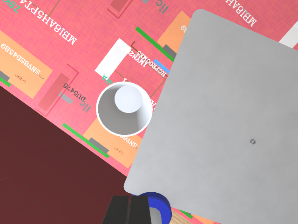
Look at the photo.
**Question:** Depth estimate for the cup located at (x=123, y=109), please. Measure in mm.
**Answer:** Around 431 mm.

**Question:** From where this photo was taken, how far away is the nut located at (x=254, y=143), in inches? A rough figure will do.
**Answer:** 18 in, roughly.

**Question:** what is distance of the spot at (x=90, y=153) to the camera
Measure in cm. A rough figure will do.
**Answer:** 104 cm or so.

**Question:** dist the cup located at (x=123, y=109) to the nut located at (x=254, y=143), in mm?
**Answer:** 276 mm or so.

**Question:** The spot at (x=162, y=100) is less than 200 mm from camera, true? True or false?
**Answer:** False.

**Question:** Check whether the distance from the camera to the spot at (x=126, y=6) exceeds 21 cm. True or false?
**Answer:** True.

